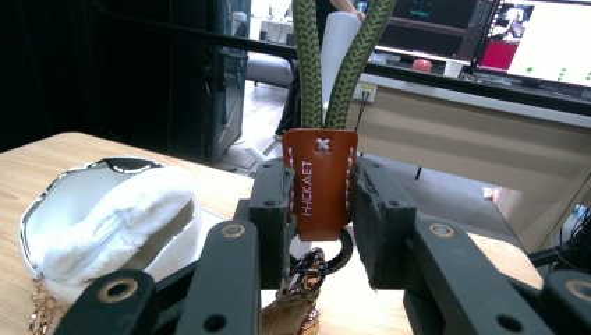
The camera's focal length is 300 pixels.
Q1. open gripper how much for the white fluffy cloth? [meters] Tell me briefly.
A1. Maybe 0.042 meters.

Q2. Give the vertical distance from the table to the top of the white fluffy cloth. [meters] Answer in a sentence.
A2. It reaches 0.133 meters.

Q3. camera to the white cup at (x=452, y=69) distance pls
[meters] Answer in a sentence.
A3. The white cup at (x=452, y=69) sits about 1.552 meters away.

